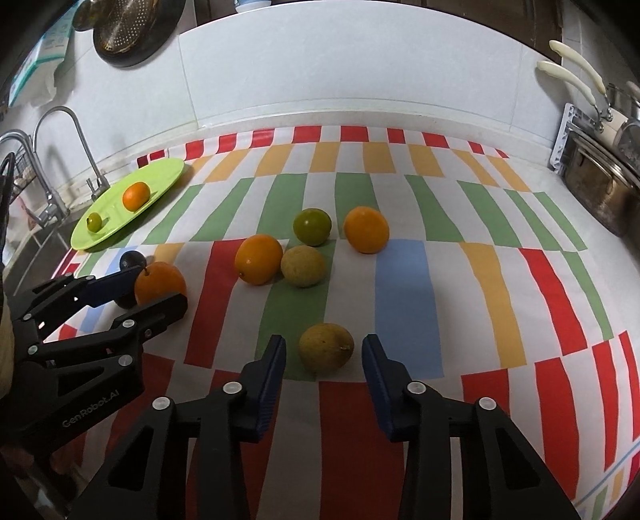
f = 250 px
The photo places the orange @ (x=365, y=226) at a depth of 16 cm.
The photo places the green fruit @ (x=312, y=224) at a depth of 17 cm.
The photo places the lime-green plate @ (x=159, y=174) at a depth of 31 cm.
The real-world width of the green fruit @ (x=312, y=224) is close to 3 cm.
The real width of the orange @ (x=365, y=226) is roughly 4 cm.
